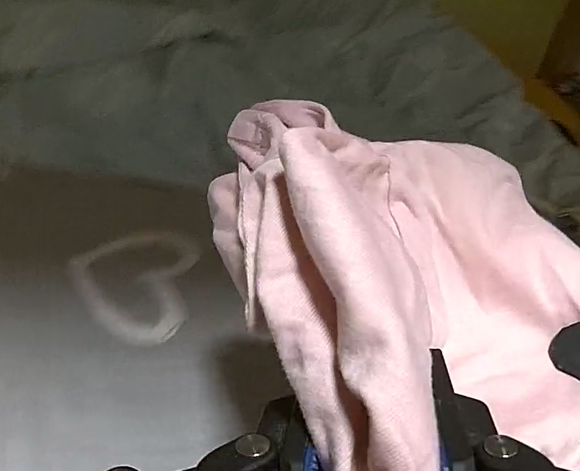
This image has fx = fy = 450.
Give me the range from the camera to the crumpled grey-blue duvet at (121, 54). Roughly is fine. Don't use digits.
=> fifty-one centimetres
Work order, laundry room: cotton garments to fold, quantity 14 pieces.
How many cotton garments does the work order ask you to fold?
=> The work order asks for 14 pieces to be folded.
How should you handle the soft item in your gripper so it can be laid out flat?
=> Lift it gently by an edge, then spread it out.
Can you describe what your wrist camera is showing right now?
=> A pale pink piece of fabric is bunched up between my black gripper fingers and drapes off to the right. Behind it is a smooth grey surface with a light heart-shaped outline on it, and beyond that lies wrinkled grey-green fabric.
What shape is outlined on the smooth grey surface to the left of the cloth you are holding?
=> Heart
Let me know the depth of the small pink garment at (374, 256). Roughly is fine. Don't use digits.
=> eight centimetres
